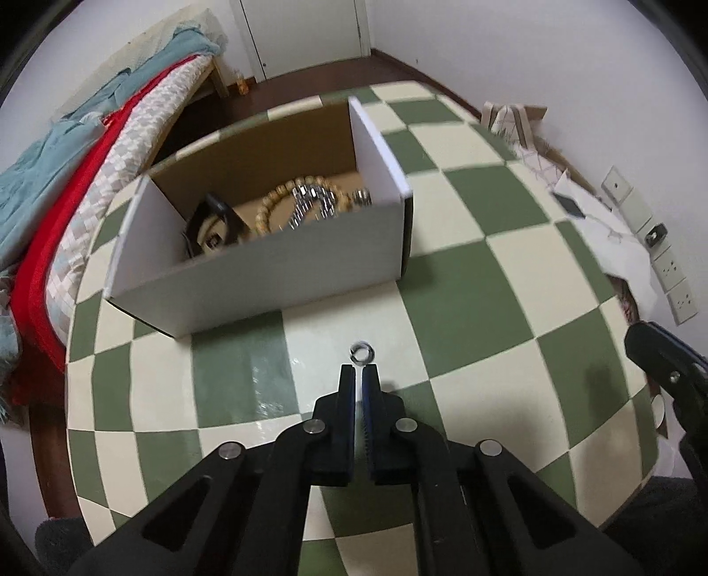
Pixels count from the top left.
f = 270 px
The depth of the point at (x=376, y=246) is 5 in.
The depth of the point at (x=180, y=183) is 7 in.
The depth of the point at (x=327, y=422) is 3 in.
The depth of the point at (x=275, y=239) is 5 in.
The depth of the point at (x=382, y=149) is 5 in.
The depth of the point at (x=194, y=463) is 5 in.
